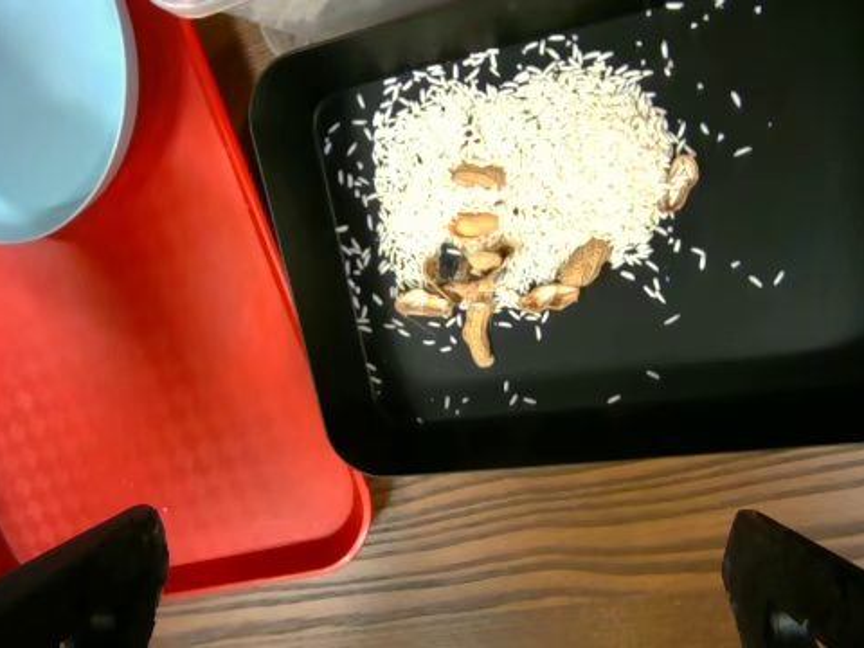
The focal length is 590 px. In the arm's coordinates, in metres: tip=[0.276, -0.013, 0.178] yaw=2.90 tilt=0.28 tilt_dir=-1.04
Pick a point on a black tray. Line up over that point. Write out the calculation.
Black tray: at (859, 353)
Spot straight below the gripper: (526, 309)
Offset right in the picture ≈ 0.141 m
Offset up in the picture ≈ -0.012 m
Picture right, in the arm's axes = (cos(yaw), sin(yaw)) = (cos(2.90), sin(2.90)) = (-0.971, 0.239)
Picture up, in the arm's axes = (-sin(yaw), cos(yaw)) = (-0.239, -0.971)
Move = offset right * picture right + offset up * picture up = 0.141 * (-0.971, 0.239) + (-0.012) * (-0.239, -0.971) = (-0.134, 0.045) m
Goal = tip + move = (0.276, -0.013) + (-0.134, 0.045) = (0.142, 0.032) m
Distance to move = sqrt((-0.134)^2 + 0.045^2) = 0.141 m
Already lined up (within 0.02 m)? 0.141 >= 0.02, so no
